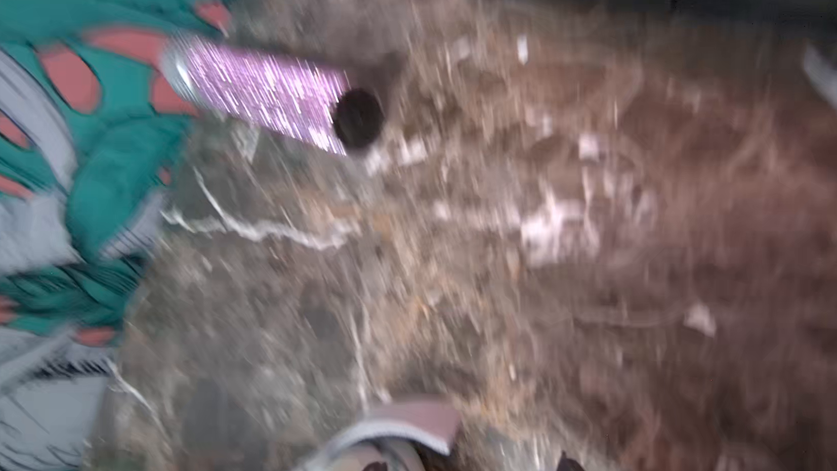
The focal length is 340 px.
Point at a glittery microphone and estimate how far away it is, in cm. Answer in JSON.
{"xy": [300, 96], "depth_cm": 19.2}
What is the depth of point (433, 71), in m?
0.193
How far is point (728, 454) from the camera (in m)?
0.107
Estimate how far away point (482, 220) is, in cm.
16.3
